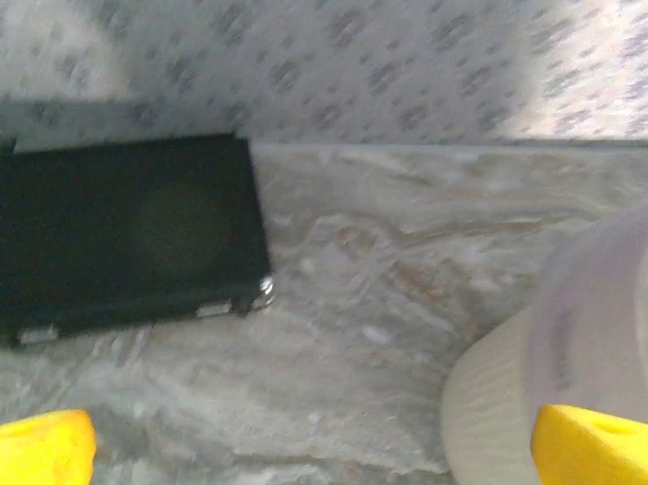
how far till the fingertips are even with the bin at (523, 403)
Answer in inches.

6.2 inches

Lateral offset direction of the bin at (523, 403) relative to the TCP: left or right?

right

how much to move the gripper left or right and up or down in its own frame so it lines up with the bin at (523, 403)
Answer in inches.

5.7 inches to the right, then 5.3 inches down

